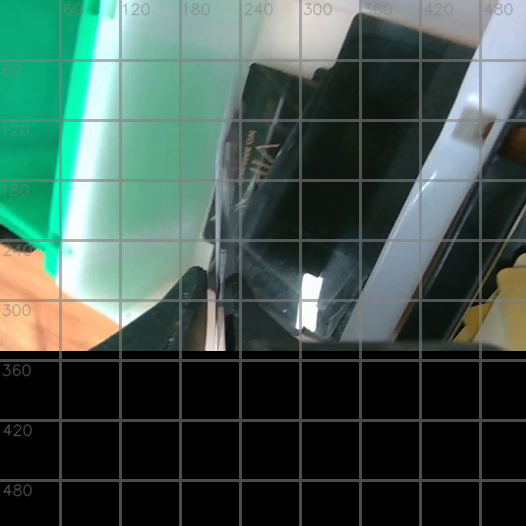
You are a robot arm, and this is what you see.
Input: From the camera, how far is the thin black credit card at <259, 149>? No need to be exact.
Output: 19 centimeters.
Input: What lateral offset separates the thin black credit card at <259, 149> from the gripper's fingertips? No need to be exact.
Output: Right by 2 centimeters.
